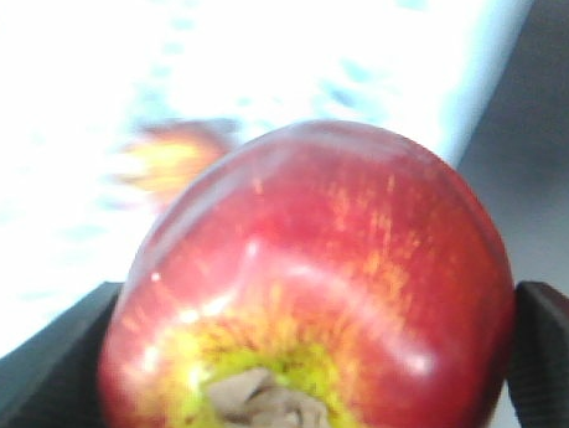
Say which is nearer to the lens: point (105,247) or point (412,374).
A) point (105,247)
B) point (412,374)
B
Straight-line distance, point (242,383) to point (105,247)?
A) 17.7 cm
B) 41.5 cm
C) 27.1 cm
C
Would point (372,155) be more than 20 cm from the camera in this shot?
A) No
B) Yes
A
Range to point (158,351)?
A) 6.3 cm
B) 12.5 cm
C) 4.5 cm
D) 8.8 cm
D
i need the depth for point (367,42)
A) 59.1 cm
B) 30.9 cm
B
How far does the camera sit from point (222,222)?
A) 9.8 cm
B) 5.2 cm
A
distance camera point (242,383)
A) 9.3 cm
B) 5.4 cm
A
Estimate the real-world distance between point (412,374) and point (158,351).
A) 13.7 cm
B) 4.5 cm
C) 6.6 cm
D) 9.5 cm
B
